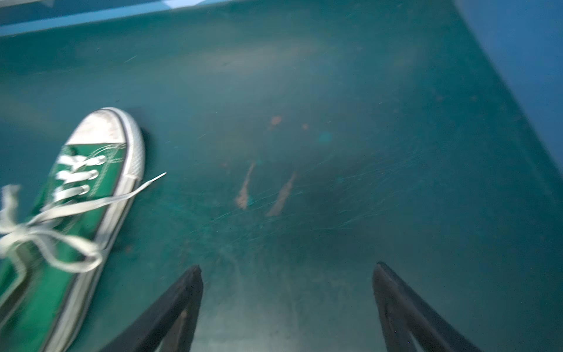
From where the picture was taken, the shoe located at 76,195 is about 21.5 centimeters away.
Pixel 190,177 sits 24.6 centimeters from the camera.
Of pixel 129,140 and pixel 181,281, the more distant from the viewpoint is pixel 129,140.
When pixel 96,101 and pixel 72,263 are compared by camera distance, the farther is pixel 96,101.
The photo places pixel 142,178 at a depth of 25.3 centimeters.
